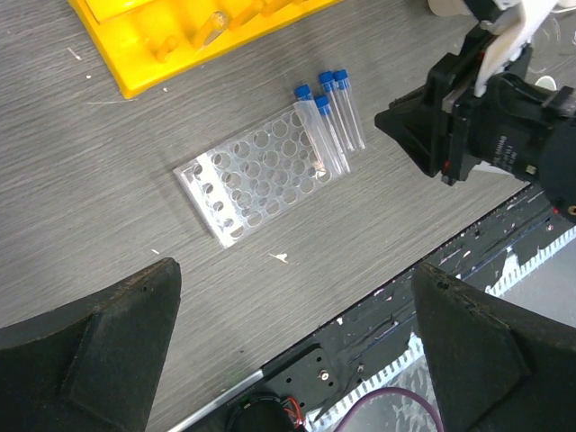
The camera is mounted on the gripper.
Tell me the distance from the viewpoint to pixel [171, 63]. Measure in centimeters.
About 30.6 cm.
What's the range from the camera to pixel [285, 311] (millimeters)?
About 413 mm.
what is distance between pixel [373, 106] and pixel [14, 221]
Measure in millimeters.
About 334 mm.
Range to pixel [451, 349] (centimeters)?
About 10.8 cm.
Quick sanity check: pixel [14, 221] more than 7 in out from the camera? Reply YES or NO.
YES.
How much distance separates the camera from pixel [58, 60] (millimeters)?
About 290 mm.
